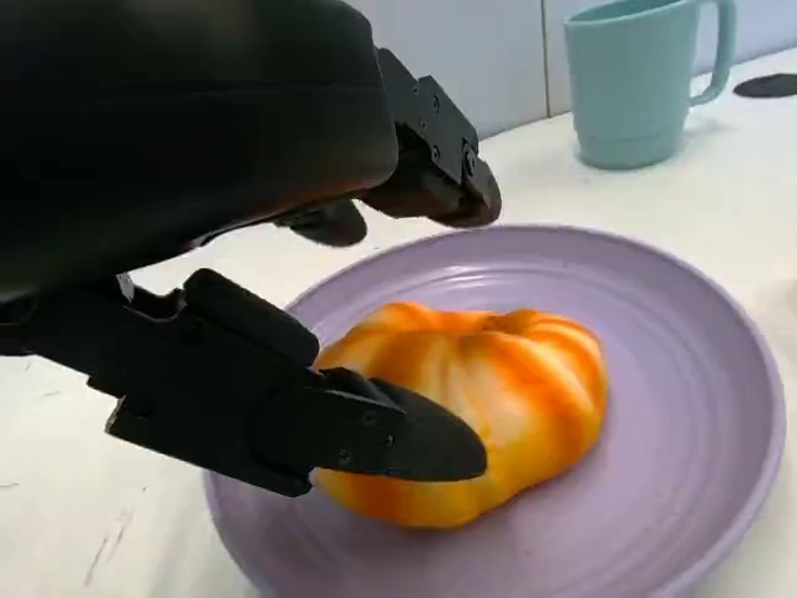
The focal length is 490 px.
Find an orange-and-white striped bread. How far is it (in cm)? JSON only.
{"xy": [480, 398], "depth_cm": 14.2}
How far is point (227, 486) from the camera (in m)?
0.165
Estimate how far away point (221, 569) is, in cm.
16.1
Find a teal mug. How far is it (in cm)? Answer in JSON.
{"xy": [641, 76], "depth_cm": 28.6}
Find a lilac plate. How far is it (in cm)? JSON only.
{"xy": [697, 424], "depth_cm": 15.5}
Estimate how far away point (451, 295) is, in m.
0.245
